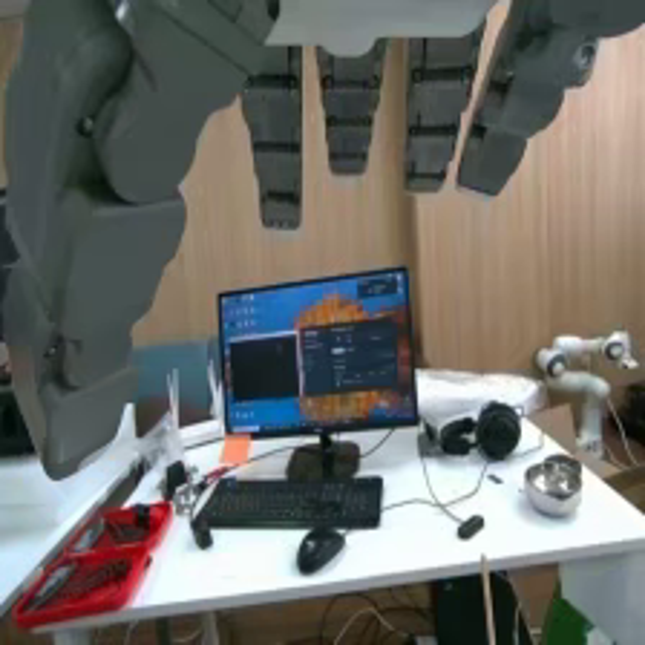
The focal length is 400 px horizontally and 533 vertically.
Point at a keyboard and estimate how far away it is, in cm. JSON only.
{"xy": [234, 502], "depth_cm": 98.8}
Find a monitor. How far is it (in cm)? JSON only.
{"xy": [326, 358], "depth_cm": 109.9}
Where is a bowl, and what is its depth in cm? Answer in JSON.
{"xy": [554, 488], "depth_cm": 81.0}
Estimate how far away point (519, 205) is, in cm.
256.1
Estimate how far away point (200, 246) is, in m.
2.780
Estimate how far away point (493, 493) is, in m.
0.905
